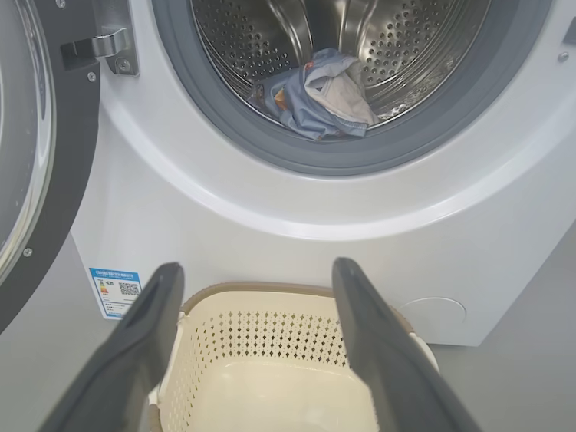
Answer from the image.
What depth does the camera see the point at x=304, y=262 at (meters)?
0.457 meters

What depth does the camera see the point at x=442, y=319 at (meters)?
0.527 meters

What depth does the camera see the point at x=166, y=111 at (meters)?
0.348 meters

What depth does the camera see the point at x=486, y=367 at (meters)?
0.555 meters

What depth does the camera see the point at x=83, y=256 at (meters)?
0.457 meters

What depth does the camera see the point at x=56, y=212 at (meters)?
0.289 meters

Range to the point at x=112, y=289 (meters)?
0.497 meters

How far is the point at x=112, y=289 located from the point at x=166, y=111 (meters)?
0.277 meters

